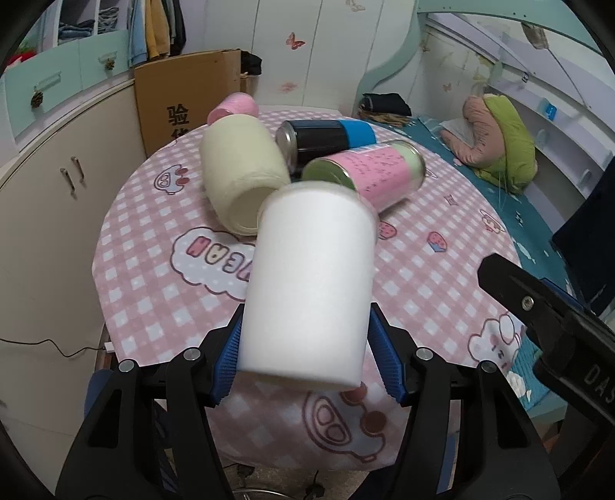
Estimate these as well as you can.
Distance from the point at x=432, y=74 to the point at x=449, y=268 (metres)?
Going straight from the point at x=449, y=268 to the point at x=432, y=74 covers 1.87 m.
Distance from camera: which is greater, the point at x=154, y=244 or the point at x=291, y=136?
Comparing the point at x=291, y=136 and the point at x=154, y=244, the more distant object is the point at x=291, y=136.
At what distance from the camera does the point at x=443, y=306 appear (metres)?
Relative to the camera, the point at x=443, y=306 sits at a depth of 0.18 m.
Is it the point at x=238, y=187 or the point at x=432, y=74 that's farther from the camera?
Of the point at x=238, y=187 and the point at x=432, y=74, the one sitting further away is the point at x=432, y=74.
